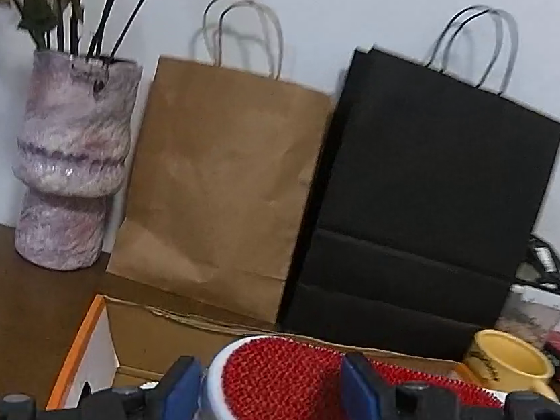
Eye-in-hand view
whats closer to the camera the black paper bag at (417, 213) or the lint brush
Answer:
The lint brush.
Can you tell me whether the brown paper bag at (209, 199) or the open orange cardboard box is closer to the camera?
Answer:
Closer: the open orange cardboard box
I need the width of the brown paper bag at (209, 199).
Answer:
Around 20.6 cm, I'd say.
